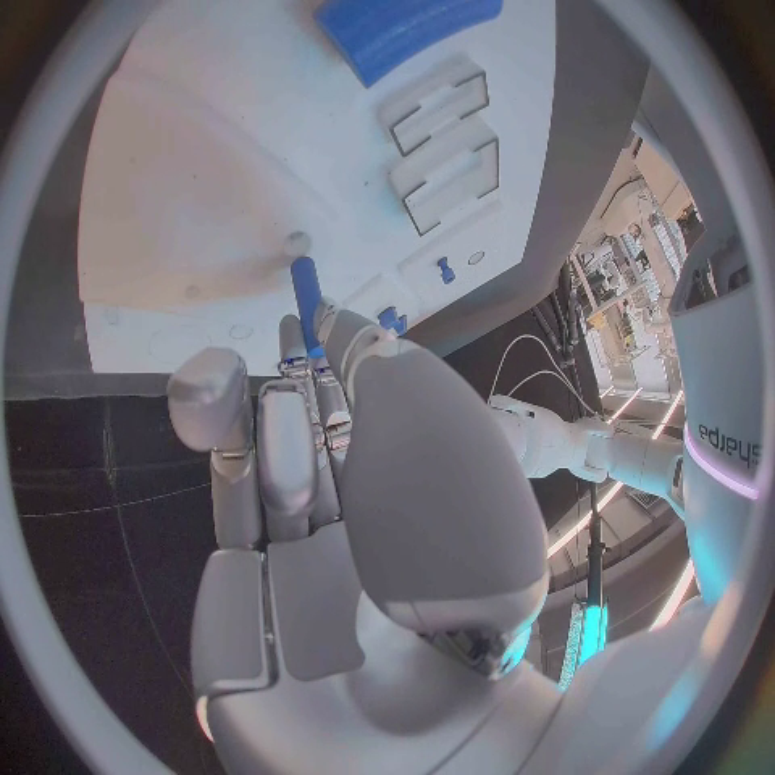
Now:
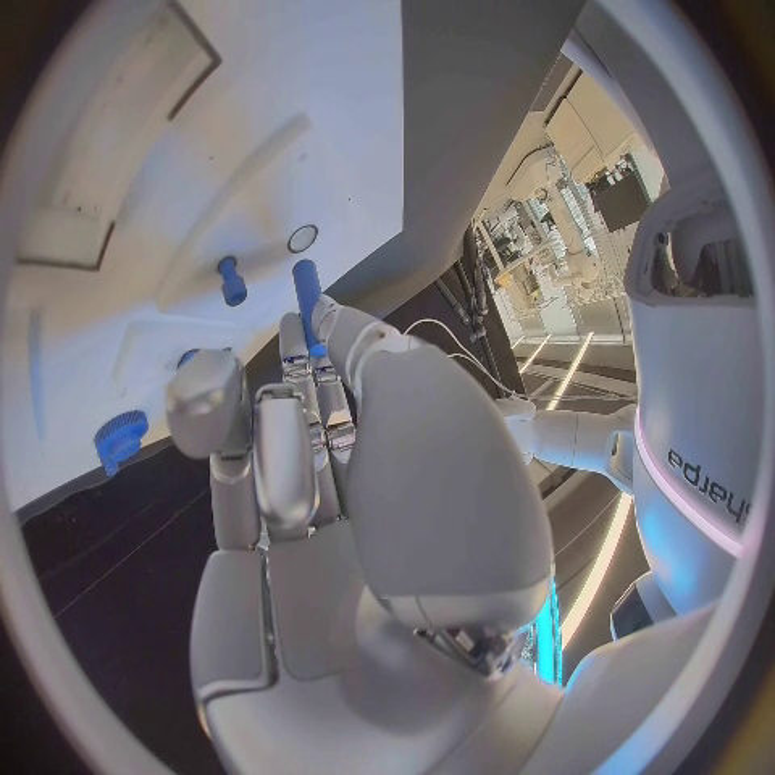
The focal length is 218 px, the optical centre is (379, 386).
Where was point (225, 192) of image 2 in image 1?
[456, 224]
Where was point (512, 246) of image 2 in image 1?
[607, 284]
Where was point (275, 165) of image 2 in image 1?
[477, 217]
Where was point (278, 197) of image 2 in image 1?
[472, 232]
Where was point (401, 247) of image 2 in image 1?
[515, 273]
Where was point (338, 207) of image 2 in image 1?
[492, 242]
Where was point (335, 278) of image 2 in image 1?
[473, 287]
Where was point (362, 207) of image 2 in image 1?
[503, 244]
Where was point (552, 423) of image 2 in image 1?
[626, 445]
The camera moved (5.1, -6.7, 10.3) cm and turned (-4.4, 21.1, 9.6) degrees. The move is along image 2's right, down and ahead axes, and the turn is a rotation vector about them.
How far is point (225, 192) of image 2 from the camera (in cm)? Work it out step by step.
Same point in image 1: (456, 224)
Lens distortion: too large to triangulate
Estimated depth ≈ 6.6 cm
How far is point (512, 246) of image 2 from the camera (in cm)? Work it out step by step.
Same point in image 1: (607, 284)
Lens distortion: too large to triangulate
Estimated depth ≈ 247.2 cm
